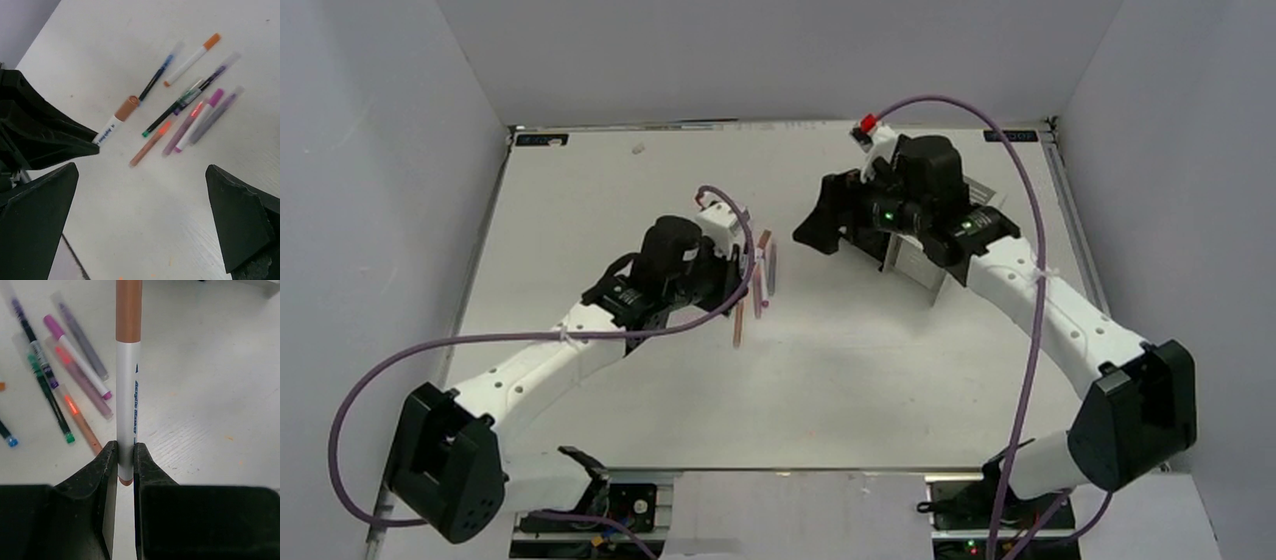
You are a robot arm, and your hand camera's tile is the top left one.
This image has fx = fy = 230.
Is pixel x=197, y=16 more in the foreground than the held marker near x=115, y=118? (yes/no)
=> no
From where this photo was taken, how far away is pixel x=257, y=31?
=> 35.5 centimetres
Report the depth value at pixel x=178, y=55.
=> 41.6 centimetres
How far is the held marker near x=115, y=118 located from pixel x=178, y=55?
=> 24.8 centimetres
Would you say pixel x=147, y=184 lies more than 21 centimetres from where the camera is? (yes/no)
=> yes
